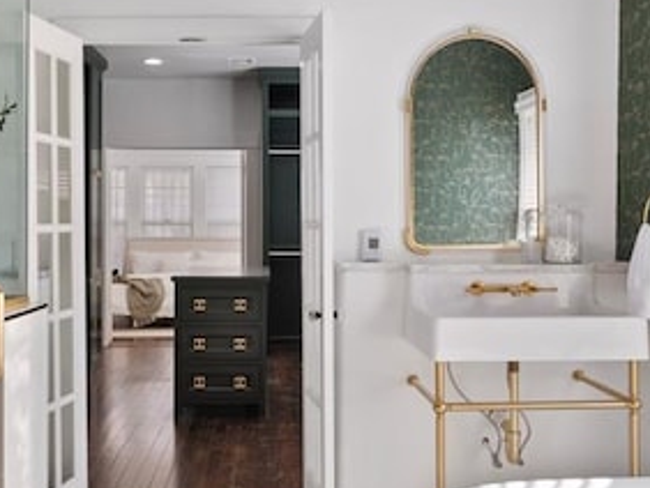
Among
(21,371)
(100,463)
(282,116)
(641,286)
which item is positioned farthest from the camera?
(282,116)

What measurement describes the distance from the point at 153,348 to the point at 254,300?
118 inches

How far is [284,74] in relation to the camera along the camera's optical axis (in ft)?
24.3

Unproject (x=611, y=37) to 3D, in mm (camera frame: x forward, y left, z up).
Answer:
(3424, -1120, 806)

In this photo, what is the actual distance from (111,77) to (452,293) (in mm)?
5355

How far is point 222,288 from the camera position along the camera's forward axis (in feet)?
17.0

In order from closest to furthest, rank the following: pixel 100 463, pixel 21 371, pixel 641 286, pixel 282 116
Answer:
pixel 21 371, pixel 641 286, pixel 100 463, pixel 282 116

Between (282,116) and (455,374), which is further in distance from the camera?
(282,116)

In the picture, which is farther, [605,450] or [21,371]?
[605,450]

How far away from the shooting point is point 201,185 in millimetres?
8511

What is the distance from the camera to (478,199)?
3.40 m

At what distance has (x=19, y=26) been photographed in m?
2.03

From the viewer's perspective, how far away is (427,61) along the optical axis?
11.1ft

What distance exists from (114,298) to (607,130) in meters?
6.15

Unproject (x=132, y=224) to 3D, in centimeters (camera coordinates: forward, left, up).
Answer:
(855, 192, 19)

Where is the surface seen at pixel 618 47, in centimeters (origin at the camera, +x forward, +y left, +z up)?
(342, -114, 77)

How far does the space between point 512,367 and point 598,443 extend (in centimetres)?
57

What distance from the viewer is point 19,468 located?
185 centimetres

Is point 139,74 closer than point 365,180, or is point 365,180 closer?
point 365,180

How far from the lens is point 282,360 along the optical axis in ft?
23.2

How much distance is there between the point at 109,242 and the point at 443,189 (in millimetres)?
5555

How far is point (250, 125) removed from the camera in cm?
787

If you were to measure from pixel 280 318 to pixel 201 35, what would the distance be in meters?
4.41
